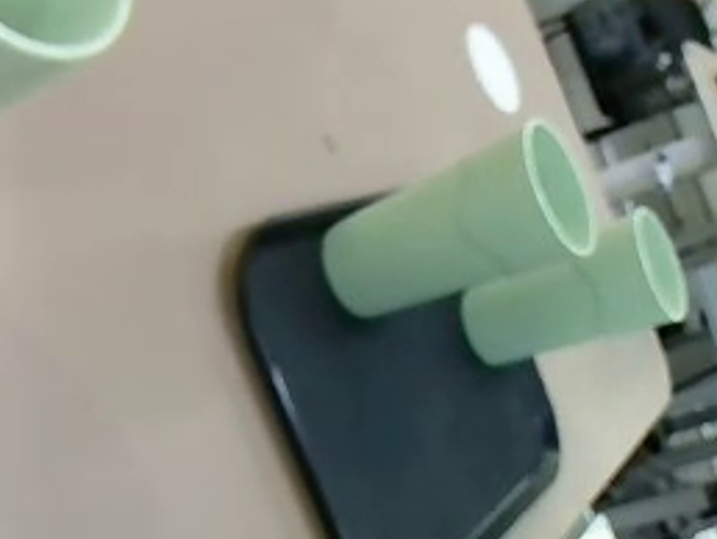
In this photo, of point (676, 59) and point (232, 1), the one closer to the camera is point (232, 1).
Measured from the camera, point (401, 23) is 89.1 cm away.
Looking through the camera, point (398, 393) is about 67.8 cm away.
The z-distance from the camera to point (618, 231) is 71.0 cm.
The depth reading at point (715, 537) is 103.8 cm.
